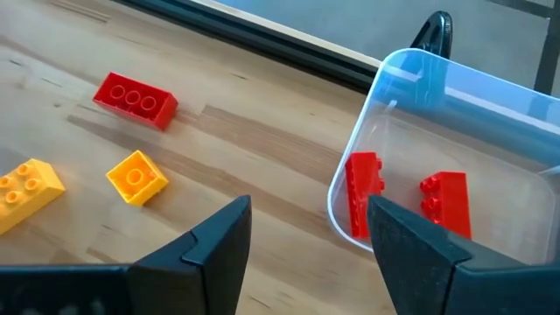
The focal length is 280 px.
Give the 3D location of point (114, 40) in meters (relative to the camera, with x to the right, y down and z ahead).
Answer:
(-0.180, -0.124, 0.295)

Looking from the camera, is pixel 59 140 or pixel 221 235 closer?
pixel 221 235

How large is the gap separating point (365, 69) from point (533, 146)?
0.160 m

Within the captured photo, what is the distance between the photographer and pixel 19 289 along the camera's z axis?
35 mm

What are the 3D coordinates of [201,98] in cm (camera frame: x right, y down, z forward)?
(-8.1, -5.8, 27.5)

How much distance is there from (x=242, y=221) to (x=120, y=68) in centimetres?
27.4

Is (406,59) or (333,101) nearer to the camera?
(406,59)

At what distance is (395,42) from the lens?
50.18 inches

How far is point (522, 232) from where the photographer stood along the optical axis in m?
0.237

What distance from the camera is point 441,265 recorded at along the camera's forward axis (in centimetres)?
6.4

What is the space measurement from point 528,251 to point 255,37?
1.000 feet

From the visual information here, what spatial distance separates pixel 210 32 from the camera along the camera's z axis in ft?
0.961

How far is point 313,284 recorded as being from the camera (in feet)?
0.737

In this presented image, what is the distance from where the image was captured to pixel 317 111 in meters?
0.271

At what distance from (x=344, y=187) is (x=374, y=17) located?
1321 millimetres

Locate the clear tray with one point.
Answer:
[525,114]

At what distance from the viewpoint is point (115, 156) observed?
0.842ft

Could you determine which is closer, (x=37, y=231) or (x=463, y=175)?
(x=463, y=175)
